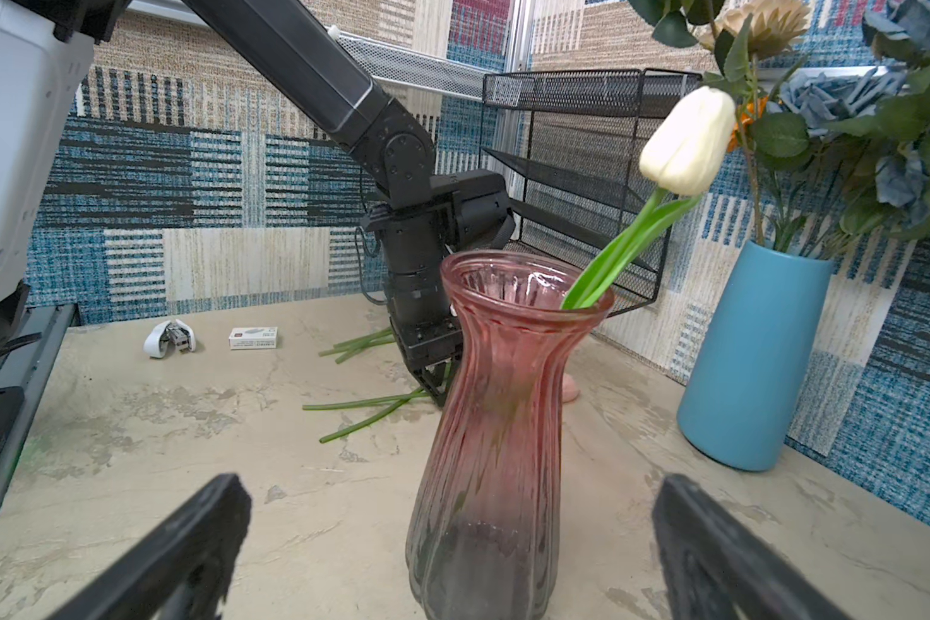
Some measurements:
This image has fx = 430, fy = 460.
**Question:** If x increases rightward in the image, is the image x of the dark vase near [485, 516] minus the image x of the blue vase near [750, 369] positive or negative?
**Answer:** Negative

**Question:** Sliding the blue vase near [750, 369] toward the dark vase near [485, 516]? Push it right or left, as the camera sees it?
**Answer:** Left

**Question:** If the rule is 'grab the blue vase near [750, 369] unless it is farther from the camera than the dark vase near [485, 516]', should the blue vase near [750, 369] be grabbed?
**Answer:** No

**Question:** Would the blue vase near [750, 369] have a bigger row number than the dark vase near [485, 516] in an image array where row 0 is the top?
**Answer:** No

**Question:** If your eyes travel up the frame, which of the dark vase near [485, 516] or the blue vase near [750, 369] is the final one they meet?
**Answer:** The blue vase

